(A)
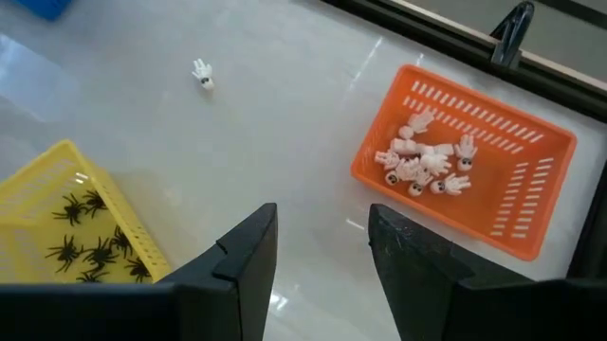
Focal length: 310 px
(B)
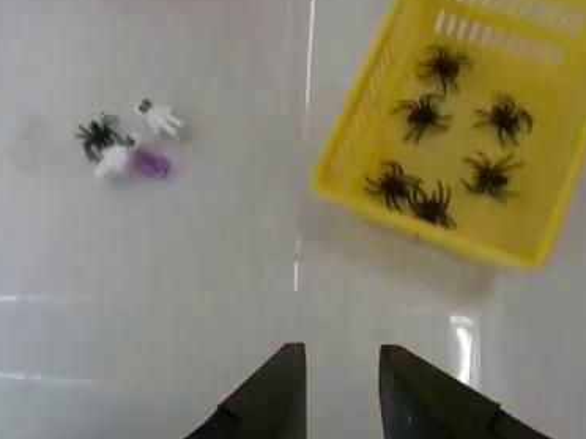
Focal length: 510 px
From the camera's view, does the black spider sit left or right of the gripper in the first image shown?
left
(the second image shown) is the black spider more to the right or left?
right
